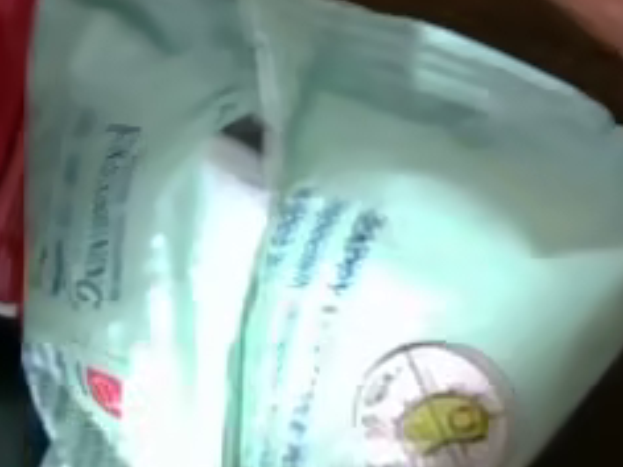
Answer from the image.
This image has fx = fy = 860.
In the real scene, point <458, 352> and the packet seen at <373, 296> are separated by 0.8 cm, point to point.
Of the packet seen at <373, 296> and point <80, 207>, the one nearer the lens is the packet seen at <373, 296>.
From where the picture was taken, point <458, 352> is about 6.6 cm away.
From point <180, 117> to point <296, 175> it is 1.7 cm.
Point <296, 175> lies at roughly 7.3 cm from the camera.
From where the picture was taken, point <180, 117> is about 8.3 cm away.
